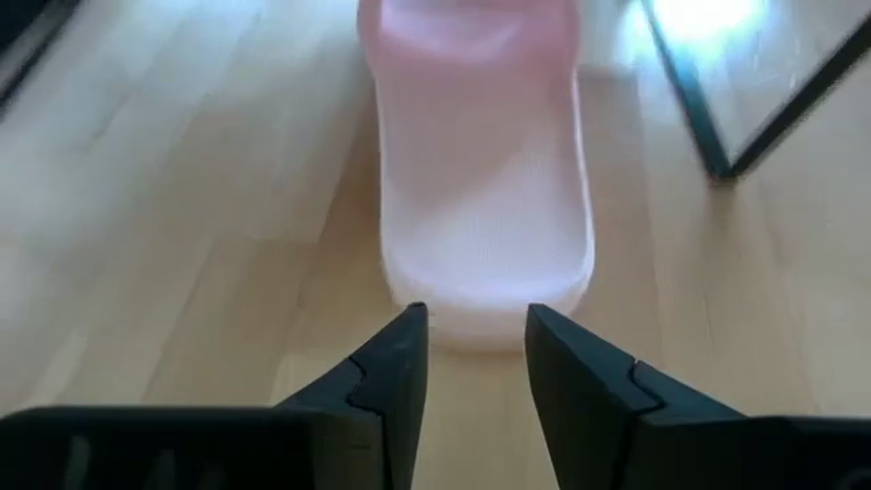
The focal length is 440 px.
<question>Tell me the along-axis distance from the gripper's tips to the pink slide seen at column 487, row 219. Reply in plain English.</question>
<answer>The approach depth from the fingertips to the pink slide seen at column 487, row 219 is about 0.081 m.</answer>
